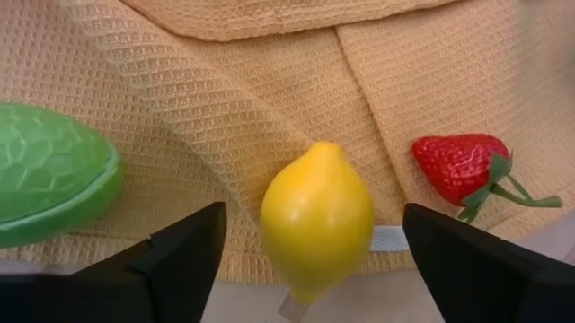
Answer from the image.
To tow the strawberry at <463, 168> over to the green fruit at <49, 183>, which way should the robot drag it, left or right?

Left.

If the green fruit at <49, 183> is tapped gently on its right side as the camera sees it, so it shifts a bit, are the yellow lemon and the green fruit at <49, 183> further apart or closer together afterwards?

Further apart.

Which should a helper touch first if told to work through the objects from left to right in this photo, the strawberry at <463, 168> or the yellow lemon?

The yellow lemon.

